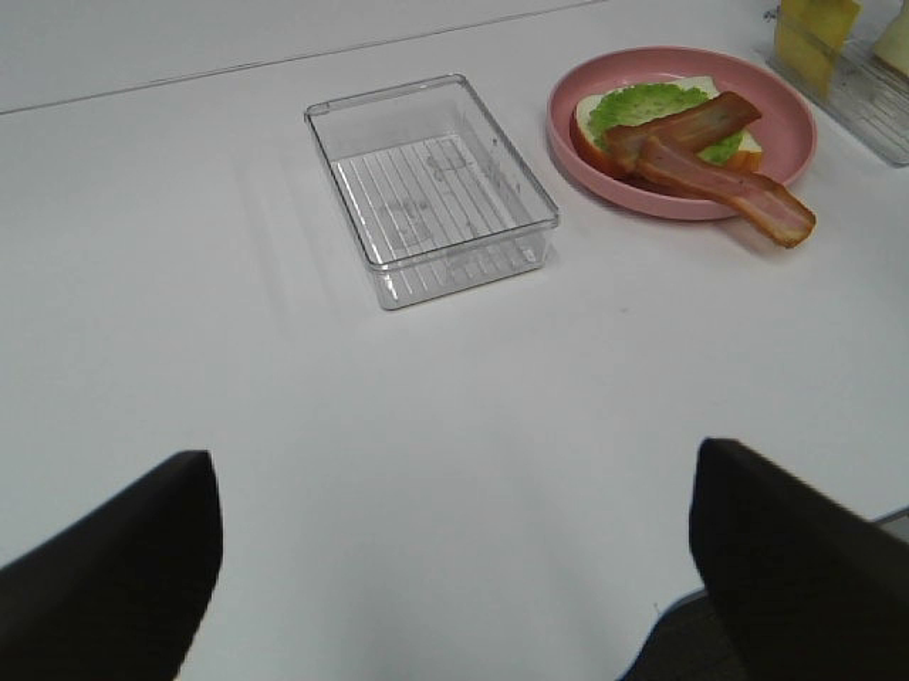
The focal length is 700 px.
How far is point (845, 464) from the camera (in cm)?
39.5
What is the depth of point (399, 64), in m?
0.674
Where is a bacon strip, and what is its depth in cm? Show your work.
Location: (668, 163)
Endpoints: (643, 146), (811, 229)
Span in pixels = √((811 − 643)² + (229 − 146)²) = 187 px
Physical span ≈ 13.0 cm
Distance = focal length × physical span ÷ span in pixels = 700 × 13.0 ÷ 187 = 48.7 cm
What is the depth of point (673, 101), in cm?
57.5
